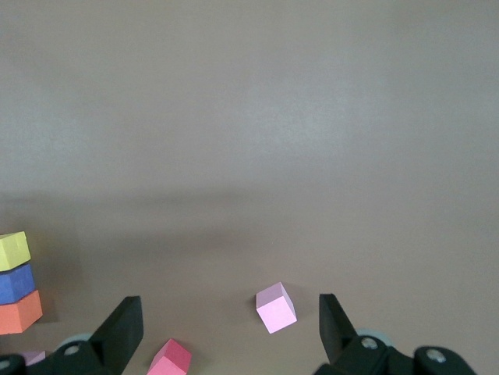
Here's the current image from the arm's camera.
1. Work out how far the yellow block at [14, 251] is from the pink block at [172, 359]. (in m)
0.383 metres
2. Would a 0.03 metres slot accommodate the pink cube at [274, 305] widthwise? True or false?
false
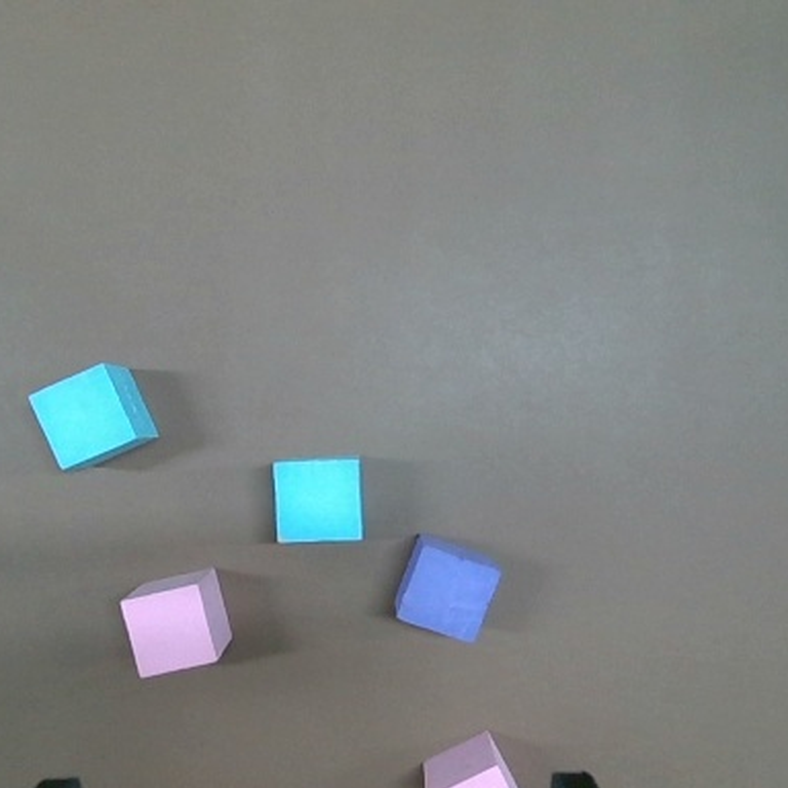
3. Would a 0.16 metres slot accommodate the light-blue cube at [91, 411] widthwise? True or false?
true
